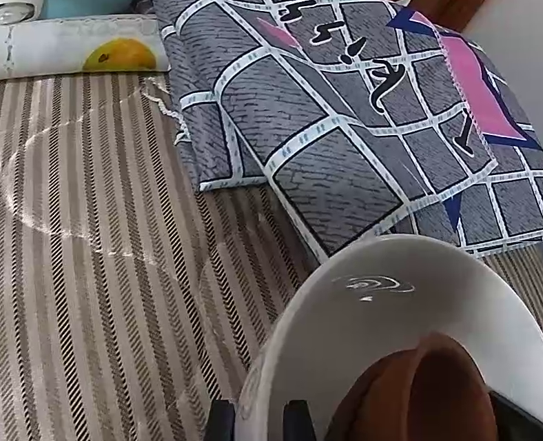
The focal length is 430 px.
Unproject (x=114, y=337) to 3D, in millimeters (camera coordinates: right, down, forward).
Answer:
(-54, 39, 135)

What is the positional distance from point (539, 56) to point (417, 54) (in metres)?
0.259

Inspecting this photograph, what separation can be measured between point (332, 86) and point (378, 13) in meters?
0.078

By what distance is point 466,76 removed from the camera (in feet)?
0.857

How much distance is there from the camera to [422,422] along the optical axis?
122 mm

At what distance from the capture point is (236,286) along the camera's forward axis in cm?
16.6

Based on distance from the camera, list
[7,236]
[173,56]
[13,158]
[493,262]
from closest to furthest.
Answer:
[7,236]
[13,158]
[173,56]
[493,262]

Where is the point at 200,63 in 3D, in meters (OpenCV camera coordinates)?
(-0.030, -0.070, 0.176)

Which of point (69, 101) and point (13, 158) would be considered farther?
point (69, 101)

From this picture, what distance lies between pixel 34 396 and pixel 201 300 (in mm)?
72

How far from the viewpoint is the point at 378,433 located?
9.7cm

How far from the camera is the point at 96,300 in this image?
5.56 inches

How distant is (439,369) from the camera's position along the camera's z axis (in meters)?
0.120

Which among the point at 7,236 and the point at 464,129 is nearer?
the point at 7,236

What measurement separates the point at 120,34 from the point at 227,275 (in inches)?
5.60

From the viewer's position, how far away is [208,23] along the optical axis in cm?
17.3

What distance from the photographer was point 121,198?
17.2 centimetres

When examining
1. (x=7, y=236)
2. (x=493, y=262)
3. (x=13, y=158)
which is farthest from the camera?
(x=493, y=262)

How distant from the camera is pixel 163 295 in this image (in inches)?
5.99

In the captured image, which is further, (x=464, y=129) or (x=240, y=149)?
(x=464, y=129)

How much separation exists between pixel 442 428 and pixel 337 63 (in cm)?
18.3

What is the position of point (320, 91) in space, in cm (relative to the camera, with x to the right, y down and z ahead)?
(2.0, -5.3, 16.7)

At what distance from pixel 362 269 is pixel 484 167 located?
0.168 m
